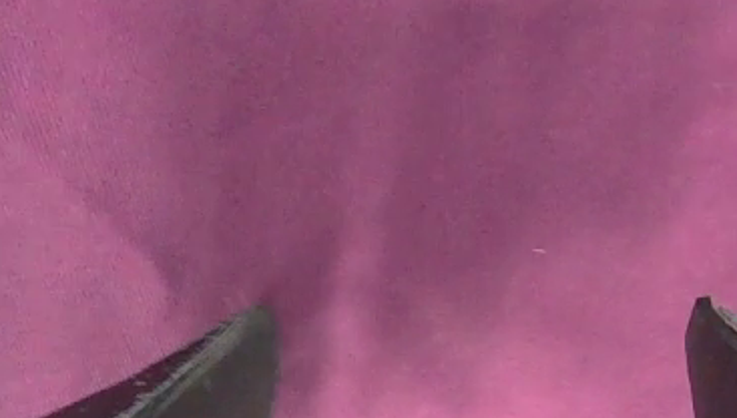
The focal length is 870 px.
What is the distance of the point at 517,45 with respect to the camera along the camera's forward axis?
5.83 inches

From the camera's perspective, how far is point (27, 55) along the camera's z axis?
0.134 metres

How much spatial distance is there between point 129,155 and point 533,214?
2.76 inches

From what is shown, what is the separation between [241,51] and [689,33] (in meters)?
0.080

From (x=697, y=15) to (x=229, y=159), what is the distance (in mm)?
87

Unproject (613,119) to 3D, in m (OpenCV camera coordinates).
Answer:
(0.045, -0.017, 0.156)

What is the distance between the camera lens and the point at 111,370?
0.496 feet

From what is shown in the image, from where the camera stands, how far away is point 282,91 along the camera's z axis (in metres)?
0.143

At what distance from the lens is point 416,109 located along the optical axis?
148mm

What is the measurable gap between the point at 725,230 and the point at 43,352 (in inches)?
5.05

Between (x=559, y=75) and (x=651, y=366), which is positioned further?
(x=651, y=366)

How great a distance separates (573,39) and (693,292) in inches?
2.41

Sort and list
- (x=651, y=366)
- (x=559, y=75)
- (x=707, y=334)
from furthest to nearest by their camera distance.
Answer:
(x=651, y=366) > (x=559, y=75) > (x=707, y=334)

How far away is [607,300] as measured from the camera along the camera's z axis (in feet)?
0.553

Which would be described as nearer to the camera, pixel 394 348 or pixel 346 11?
pixel 346 11

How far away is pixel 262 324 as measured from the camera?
14.4 centimetres

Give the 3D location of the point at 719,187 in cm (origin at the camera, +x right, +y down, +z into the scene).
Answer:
(7.0, -0.4, 16.6)

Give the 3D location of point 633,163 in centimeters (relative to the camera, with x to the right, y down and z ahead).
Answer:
(5.1, -0.9, 16.0)

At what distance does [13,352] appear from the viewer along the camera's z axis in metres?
0.147

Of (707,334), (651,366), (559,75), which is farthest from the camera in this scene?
(651,366)

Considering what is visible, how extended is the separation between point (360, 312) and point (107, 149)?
51 mm

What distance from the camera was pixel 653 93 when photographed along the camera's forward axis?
0.157 m
